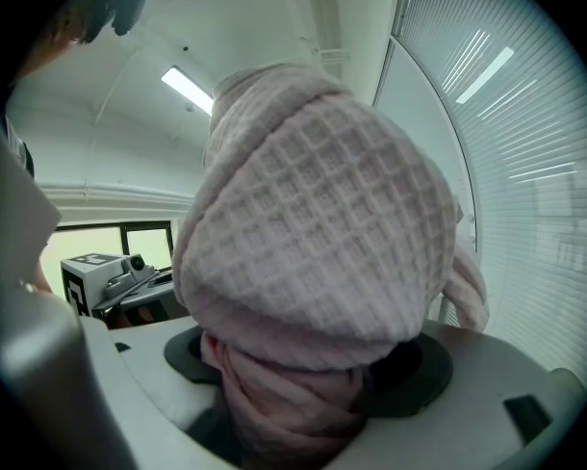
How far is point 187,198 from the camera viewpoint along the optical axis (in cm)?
225.9

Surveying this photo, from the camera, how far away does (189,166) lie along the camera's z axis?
100.26 inches

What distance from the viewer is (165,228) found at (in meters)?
2.423

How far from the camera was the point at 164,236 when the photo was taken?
239.4cm

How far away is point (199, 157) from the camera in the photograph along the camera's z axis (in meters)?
2.793

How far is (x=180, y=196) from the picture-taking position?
2.077 meters

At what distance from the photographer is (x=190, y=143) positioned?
241.3 centimetres

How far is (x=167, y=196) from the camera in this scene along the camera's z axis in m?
1.866

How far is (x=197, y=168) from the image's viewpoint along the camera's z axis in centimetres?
275.6
